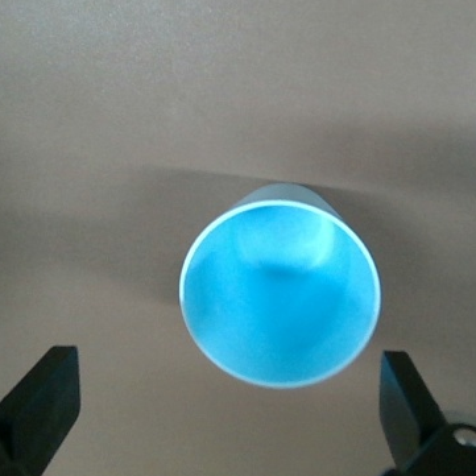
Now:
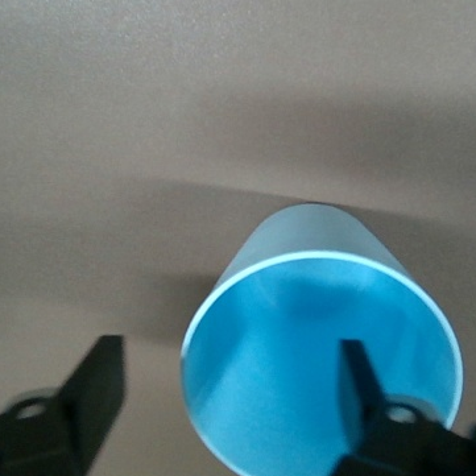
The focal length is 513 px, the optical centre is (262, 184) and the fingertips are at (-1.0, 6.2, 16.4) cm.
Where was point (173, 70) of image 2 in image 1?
[173, 82]
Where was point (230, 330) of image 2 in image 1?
[217, 270]
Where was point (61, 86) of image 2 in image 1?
[86, 96]
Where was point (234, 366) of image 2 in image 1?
[222, 297]
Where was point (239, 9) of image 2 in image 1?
[222, 35]
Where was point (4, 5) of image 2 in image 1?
[43, 35]
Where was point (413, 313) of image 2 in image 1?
[356, 261]
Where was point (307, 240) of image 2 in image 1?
[277, 196]
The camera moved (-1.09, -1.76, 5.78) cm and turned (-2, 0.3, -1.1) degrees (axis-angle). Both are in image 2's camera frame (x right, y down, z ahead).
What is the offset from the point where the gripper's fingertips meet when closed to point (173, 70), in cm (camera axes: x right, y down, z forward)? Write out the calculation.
Same point in image 1: (173, 82)
Lens distortion: small
Without the rotation = (173, 82) rotated by (2, -0.3, 1.1) degrees = (172, 61)
Parallax in y = 61 − 70 = -9 px, too small to triangulate
Depth ≈ 20.4 cm
Right of the camera = (x − centre x) × depth / focal length = (173 − 262) × 20.4 / 513 = -3.5 cm
Down from the camera = (y − centre y) × depth / focal length = (70 − 184) × 20.4 / 513 = -4.5 cm
Offset = (right, down, depth) − fingertips = (-3.5, -4.5, 20.4) − (-1.0, 6.2, 16.4) = (-2.5, -10.7, 4.0) cm
Between the fingers? no
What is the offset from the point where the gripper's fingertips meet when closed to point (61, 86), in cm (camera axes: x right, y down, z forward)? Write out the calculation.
Same point in image 1: (86, 96)
Lens distortion: small
Without the rotation = (86, 96) rotated by (2, -0.3, 1.1) degrees = (84, 74)
Parallax in x = 84 − 61 = 23 px
Pixels from centre = 84 − 262 = -178 px
Depth = (focal length × move right − pixels from centre × move ahead) / parallax = (513 × (-1.09) − (-178) × 5.78) / 23 = (-559.17 − (-1028.84)) / 23 = 469.67 / 23 = 20.4 cm
Right of the camera = (x − centre x) × depth / focal length = (61 − 262) × 20.4 / 513 = -8.0 cm
Down from the camera = (y − centre y) × depth / focal length = (86 − 184) × 20.4 / 513 = -3.9 cm
Offset = (right, down, depth) − fingertips = (-8.0, -3.9, 20.4) − (-1.0, 6.2, 16.4) = (-7.0, -10.1, 4.0) cm
Between the fingers? no
